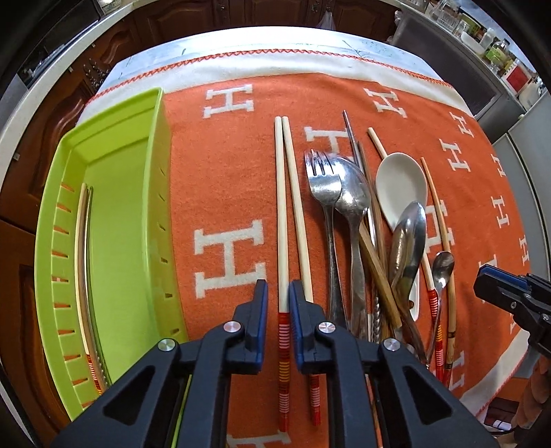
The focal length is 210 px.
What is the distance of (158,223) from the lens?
0.11 metres

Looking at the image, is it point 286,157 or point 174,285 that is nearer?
point 174,285

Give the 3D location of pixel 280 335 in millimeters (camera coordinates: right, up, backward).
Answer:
(4, -62, -118)

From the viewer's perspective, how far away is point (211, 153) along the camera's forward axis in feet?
0.50

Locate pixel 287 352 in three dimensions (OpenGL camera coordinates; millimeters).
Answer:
(8, -72, -116)

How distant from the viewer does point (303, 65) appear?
0.627ft

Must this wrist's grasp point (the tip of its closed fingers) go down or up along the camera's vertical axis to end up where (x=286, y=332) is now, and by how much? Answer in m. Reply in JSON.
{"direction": "down", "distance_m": 0.025}

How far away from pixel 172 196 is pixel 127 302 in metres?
0.08

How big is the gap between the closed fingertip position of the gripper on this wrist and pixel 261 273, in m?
0.01

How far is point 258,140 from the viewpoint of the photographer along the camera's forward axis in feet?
0.51

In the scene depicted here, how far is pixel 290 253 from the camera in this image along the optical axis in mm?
135

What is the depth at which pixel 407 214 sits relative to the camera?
0.398 ft

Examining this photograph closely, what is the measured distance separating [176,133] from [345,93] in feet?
0.57

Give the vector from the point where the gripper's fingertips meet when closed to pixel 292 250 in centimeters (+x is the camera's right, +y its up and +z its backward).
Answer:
(1.2, 2.4, -0.5)

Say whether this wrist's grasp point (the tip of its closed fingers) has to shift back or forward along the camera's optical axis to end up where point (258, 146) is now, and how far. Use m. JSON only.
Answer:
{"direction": "forward", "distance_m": 0.025}

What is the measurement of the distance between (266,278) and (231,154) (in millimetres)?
96

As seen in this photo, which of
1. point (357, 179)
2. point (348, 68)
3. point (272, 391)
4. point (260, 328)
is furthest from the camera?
point (348, 68)

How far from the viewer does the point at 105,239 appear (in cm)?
12.7

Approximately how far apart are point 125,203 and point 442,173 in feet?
0.98

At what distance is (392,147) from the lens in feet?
0.54

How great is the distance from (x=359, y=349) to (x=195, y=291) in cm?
10.1

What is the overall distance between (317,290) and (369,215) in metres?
0.06

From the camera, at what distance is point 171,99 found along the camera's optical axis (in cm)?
16.9

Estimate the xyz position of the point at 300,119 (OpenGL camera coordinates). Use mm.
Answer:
(23, 100, -165)

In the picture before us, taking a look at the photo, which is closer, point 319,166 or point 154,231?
point 154,231

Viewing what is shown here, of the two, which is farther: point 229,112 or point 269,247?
point 229,112

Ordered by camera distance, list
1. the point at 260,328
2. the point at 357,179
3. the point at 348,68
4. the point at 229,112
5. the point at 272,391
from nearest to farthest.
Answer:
the point at 260,328 → the point at 272,391 → the point at 357,179 → the point at 229,112 → the point at 348,68
